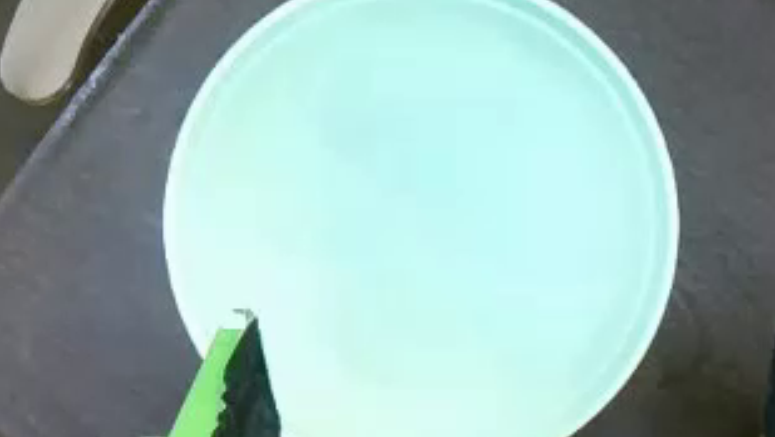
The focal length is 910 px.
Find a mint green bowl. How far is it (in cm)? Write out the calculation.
Pixel: (422, 174)
Edges: (248, 34), (600, 406)
Size in pixels = √((600 − 248)² + (406 − 34)²) = 512 px
Physical size ≈ 11.1 cm
Distance from the camera = focal length × physical size ÷ size in pixels = 910 × 11.1 ÷ 512 = 19.7 cm
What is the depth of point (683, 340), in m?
0.25
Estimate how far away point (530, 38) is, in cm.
20.3
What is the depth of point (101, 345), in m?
0.23
